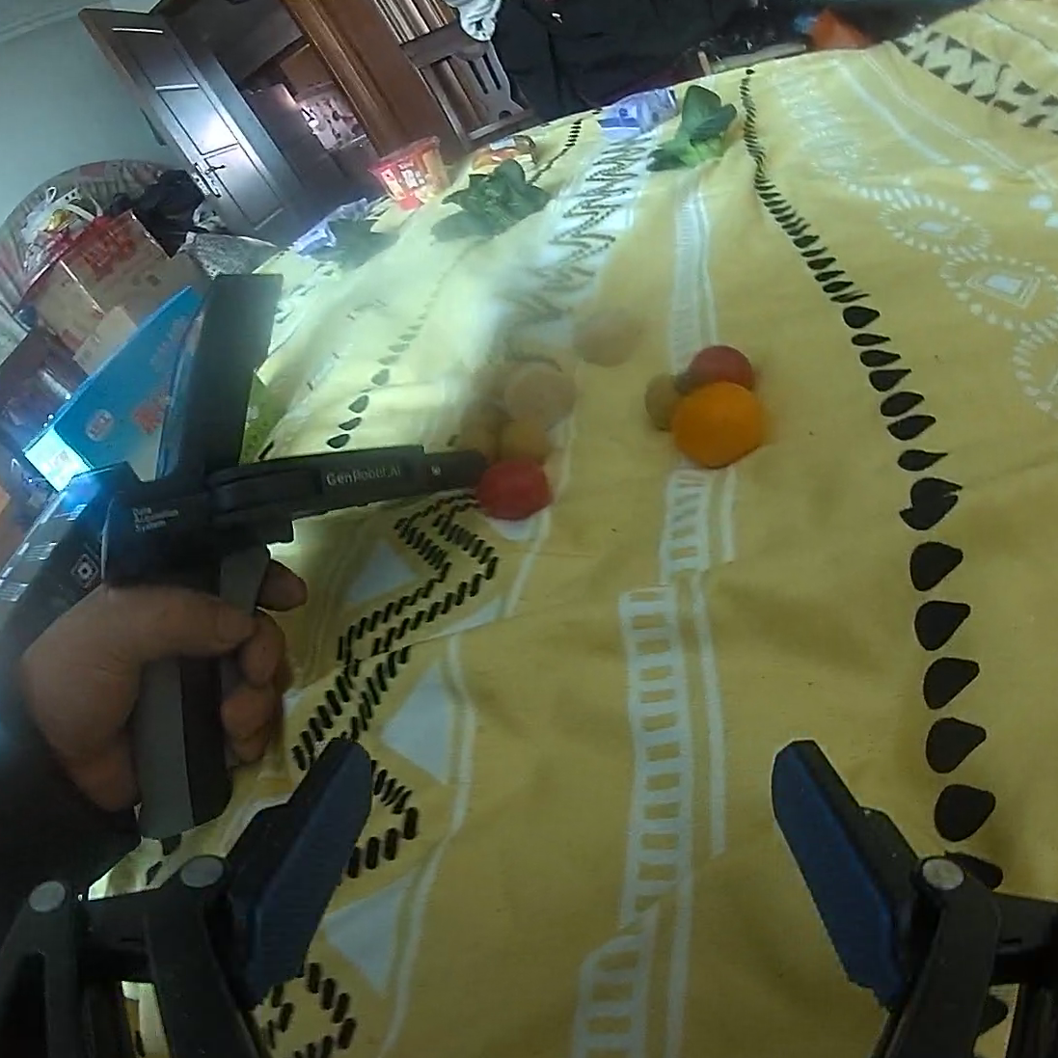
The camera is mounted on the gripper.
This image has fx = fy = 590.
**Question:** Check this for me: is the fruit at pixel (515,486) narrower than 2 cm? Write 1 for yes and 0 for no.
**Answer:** 0

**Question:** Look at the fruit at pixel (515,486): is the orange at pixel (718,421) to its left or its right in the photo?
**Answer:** right

